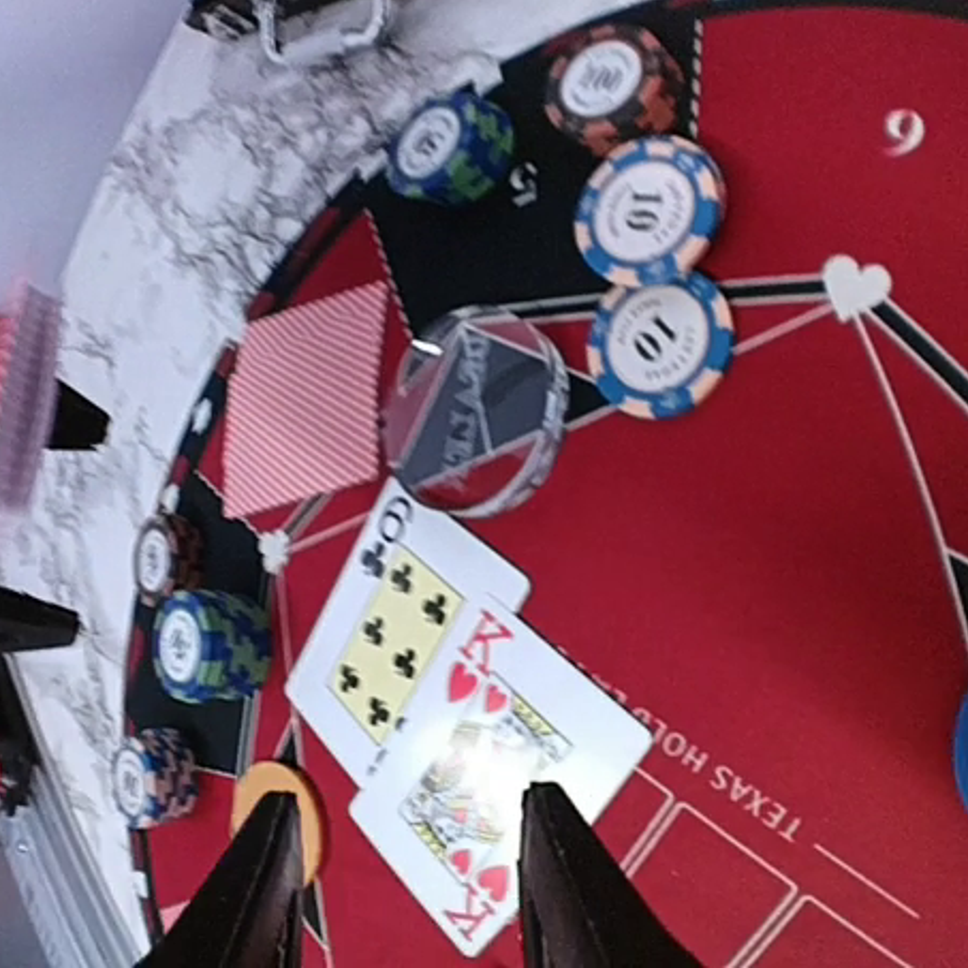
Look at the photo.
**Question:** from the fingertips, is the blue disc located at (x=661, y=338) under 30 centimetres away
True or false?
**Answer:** true

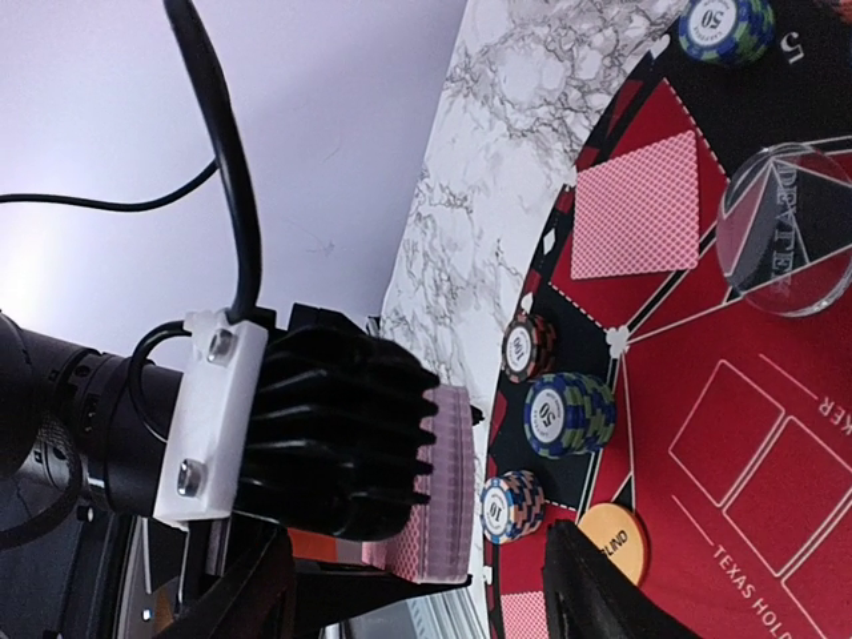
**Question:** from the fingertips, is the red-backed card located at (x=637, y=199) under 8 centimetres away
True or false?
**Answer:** false

